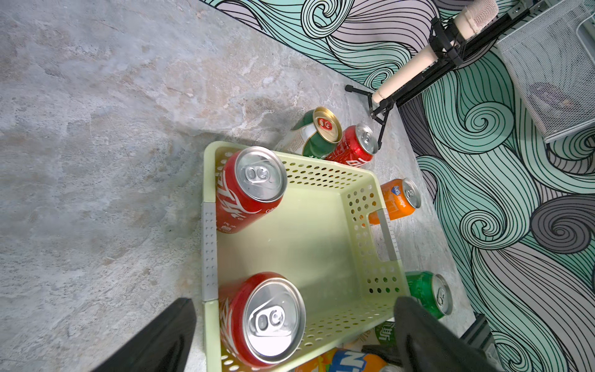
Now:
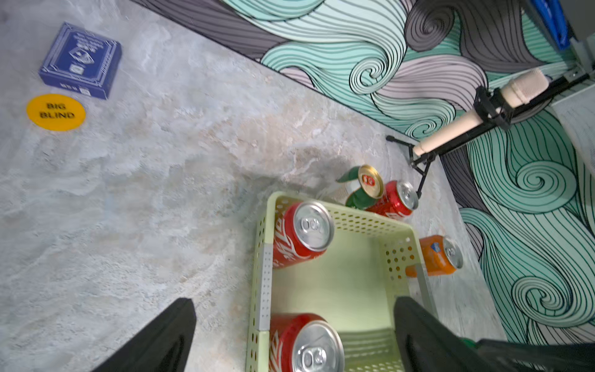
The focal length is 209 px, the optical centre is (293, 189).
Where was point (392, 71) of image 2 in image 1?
[346, 8]
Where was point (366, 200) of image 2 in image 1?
[324, 146]
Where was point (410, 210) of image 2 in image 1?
[370, 155]
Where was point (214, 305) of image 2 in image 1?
[156, 284]
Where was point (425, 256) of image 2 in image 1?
[386, 202]
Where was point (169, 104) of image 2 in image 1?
[54, 38]
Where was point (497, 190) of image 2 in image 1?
[449, 135]
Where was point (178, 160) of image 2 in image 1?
[80, 115]
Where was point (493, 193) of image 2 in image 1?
[445, 138]
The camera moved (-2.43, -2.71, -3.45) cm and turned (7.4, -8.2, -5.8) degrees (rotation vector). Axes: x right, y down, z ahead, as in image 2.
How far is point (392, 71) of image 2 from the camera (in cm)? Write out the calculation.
Match in image 1: (346, 8)
Lens distortion: small, but non-square pixels can throw off triangulation
Depth by eye: about 55.4 cm
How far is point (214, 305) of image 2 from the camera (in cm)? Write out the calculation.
Match in image 1: (156, 284)
Lens distortion: small, but non-square pixels can throw off triangulation
Depth by eye: about 26.0 cm
